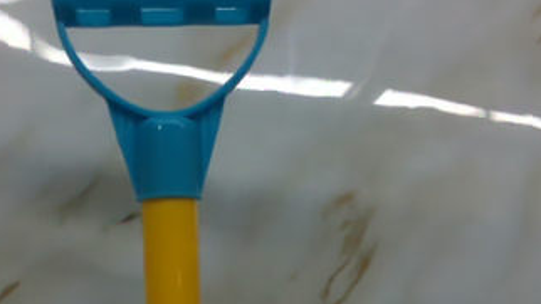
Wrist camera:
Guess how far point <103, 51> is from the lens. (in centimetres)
About 34.2 cm.
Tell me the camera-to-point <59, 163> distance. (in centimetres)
About 31.8 cm from the camera.
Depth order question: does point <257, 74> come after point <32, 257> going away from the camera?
Yep
